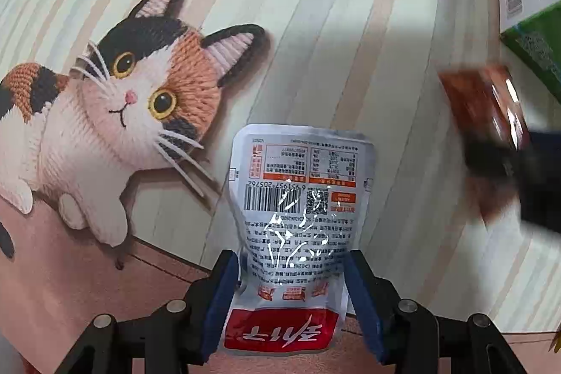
**If the brown packet at x=484, y=102 should be pushed away from the silver snack pouch, do the fingers go on its right or left side in the camera image?**
Left.

**Which sits closer to the frame's left border: the brown packet at x=484, y=102 or the silver snack pouch?**
The silver snack pouch.

